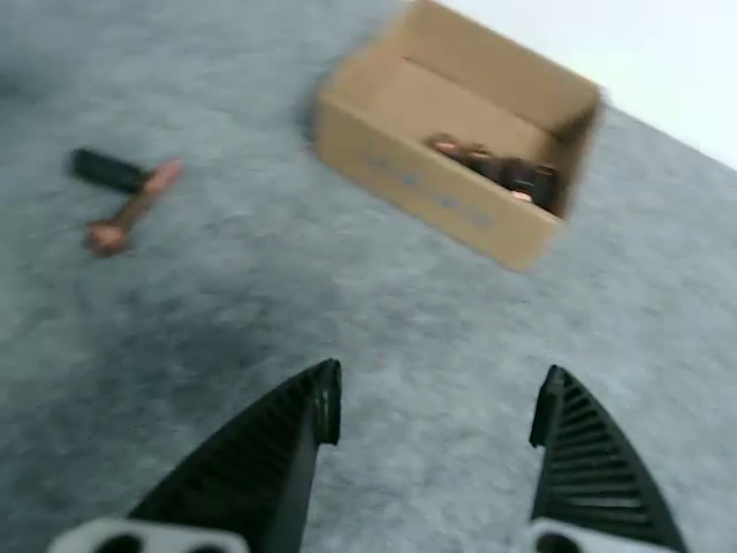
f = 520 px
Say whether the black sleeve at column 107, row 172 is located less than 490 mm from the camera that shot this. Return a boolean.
True
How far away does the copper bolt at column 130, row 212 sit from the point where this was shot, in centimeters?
Somewhere near 26.8 cm.
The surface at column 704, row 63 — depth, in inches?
The surface at column 704, row 63 sits about 16.2 in away.
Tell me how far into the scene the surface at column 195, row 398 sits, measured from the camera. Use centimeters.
It's about 23.3 cm away.
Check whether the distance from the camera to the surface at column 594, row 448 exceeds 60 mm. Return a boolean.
True
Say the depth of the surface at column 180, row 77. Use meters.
That's 0.326 m.
